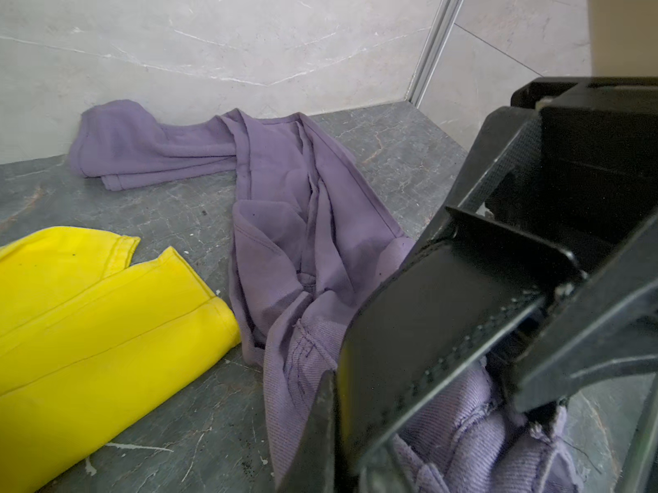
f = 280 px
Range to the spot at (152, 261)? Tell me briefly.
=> The distance from the camera to the spot at (152, 261) is 34.8 cm.
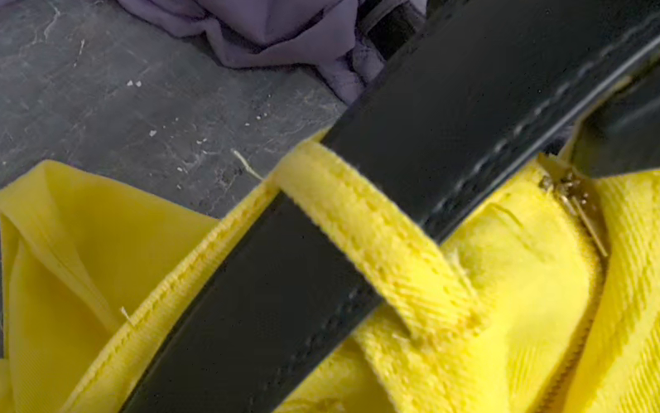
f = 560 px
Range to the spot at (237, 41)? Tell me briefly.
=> The distance from the camera to the spot at (237, 41) is 49.7 cm.
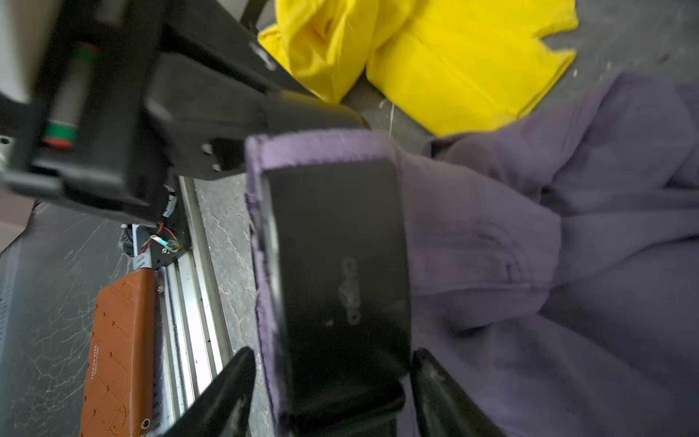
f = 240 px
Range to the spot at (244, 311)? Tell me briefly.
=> The distance from the camera to the spot at (244, 311) is 30.7 cm.
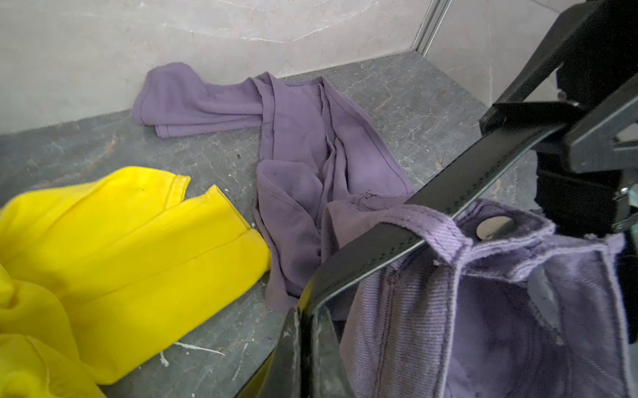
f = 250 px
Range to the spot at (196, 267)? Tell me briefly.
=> The distance from the camera to the spot at (196, 267) is 29.6 cm.
